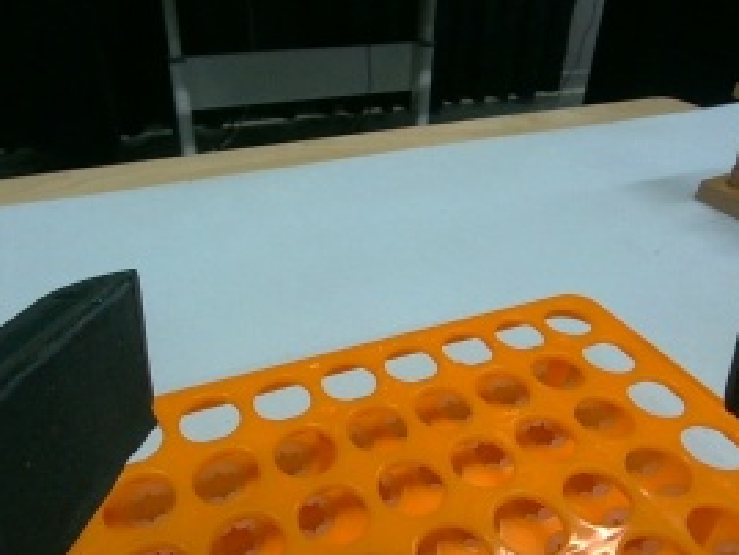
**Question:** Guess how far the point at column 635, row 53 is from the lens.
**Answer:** 1442 mm

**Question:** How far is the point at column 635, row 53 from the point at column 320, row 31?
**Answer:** 1035 mm

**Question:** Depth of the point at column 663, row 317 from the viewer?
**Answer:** 314 mm

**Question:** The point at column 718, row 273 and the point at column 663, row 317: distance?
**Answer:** 69 mm

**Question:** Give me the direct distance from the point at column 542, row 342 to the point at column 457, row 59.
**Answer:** 2410 mm

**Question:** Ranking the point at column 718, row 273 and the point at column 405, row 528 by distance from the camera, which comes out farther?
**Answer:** The point at column 718, row 273

